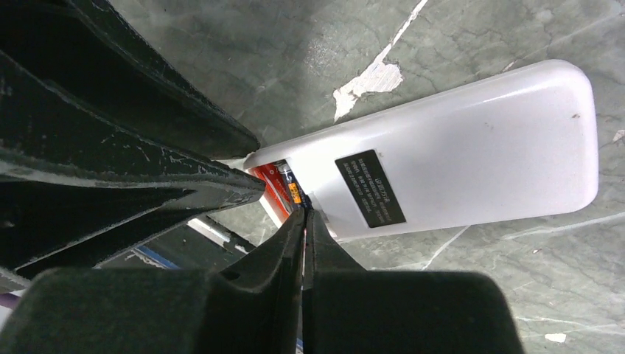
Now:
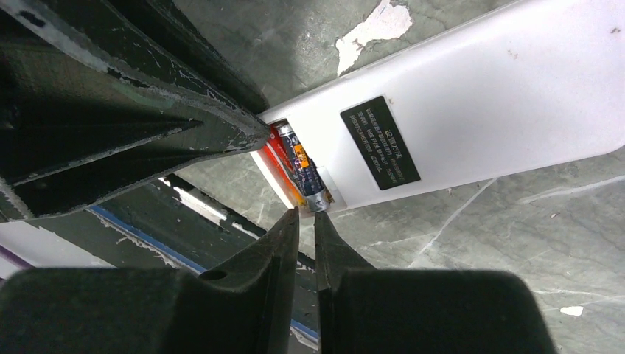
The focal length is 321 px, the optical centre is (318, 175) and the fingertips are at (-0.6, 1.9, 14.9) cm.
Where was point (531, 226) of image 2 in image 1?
[514, 260]
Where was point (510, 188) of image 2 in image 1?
[494, 225]
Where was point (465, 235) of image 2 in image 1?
[454, 265]
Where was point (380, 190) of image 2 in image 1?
[369, 228]
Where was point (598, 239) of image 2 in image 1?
[577, 274]
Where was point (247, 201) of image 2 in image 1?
[249, 226]
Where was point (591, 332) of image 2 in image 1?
out of view
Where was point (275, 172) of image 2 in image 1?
[273, 203]
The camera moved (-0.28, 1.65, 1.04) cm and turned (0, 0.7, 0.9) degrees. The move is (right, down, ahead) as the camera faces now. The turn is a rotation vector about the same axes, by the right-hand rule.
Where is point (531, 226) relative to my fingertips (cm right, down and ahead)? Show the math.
In image 1: (514, 260)
Lens distortion: small
Corrected for the turn = (514, 260) rotated by (0, -0.7, -0.9) degrees = (510, 256)
Shift in y = 256 - 226 = 30 px
Pixels from centre = 256 - 175 = 81 px
Depth = (focal length * move down - pixels from centre * move ahead) / shift = (321 * 1.65 - 81 * 1.04) / 30 = (529.65 - 84.24) / 30 = 445.41 / 30 = 14.8 cm
Right of the camera = (x - centre x) * depth / focal length = (531 - 318) * 14.8 / 321 = 9.8 cm
Down from the camera = (y - centre y) * depth / focal length = (226 - 175) * 14.8 / 321 = 2.4 cm
Offset = (right, down, depth) - fingertips = (9.8, 2.4, 14.8) - (-0.6, 1.9, 14.9) = (10.4, 0.5, -0.1) cm
Between the fingers? no
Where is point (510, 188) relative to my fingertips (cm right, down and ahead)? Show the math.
In image 1: (494, 225)
Lens distortion: small
Corrected for the turn = (494, 225) rotated by (0, -0.7, -0.9) degrees = (490, 222)
Shift in y = 222 - 188 = 34 px
Pixels from centre = 222 - 175 = 47 px
Depth = (focal length * move down - pixels from centre * move ahead) / shift = (321 * 1.65 - 47 * 1.04) / 34 = (529.65 - 48.88) / 34 = 480.77 / 34 = 14.1 cm
Right of the camera = (x - centre x) * depth / focal length = (510 - 318) * 14.1 / 321 = 8.4 cm
Down from the camera = (y - centre y) * depth / focal length = (188 - 175) * 14.1 / 321 = 0.6 cm
Offset = (right, down, depth) - fingertips = (8.4, 0.6, 14.1) - (-0.6, 1.9, 14.9) = (9.0, -1.3, -0.8) cm
Between the fingers? no
